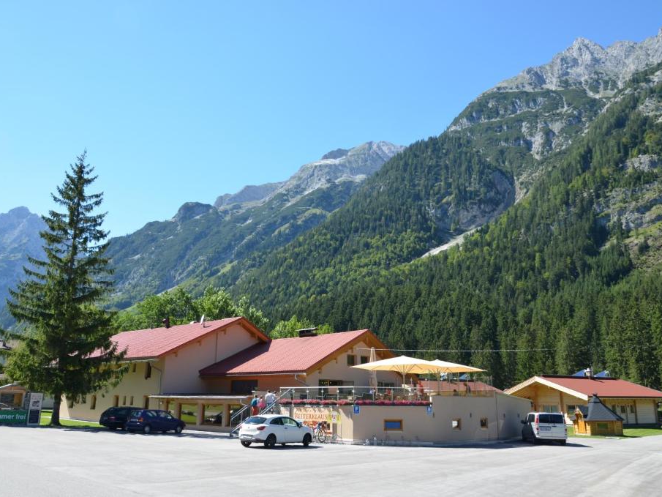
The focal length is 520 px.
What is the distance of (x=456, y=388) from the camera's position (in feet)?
101

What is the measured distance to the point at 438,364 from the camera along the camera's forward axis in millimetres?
31591

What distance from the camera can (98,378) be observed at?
34034 mm

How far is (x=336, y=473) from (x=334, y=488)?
2917 millimetres

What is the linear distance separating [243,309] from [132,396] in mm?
37629

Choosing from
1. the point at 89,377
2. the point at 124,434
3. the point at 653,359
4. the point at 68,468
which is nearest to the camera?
the point at 68,468

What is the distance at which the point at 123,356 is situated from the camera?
35.7 meters

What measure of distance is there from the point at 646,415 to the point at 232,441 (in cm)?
4746

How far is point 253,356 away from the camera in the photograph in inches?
1556

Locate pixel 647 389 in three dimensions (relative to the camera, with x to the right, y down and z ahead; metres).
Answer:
(32.96, 14.75, 55.36)

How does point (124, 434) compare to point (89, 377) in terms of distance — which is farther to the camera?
point (89, 377)

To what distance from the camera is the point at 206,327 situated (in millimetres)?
41576

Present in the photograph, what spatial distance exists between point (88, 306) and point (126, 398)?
8.78 metres

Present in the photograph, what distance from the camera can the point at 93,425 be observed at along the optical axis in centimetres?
3591

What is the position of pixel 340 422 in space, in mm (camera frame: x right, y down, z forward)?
(499, 9318, 27957)

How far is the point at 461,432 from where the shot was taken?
3030 centimetres

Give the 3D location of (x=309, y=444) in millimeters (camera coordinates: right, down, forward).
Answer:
(-1054, 9664, 25714)

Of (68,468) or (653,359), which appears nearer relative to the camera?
(68,468)

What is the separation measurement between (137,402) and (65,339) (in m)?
8.68

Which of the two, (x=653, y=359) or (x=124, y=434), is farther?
(x=653, y=359)

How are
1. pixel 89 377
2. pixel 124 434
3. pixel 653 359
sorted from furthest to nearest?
1. pixel 653 359
2. pixel 89 377
3. pixel 124 434

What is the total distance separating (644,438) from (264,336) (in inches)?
1166

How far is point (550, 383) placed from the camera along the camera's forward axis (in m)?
48.0
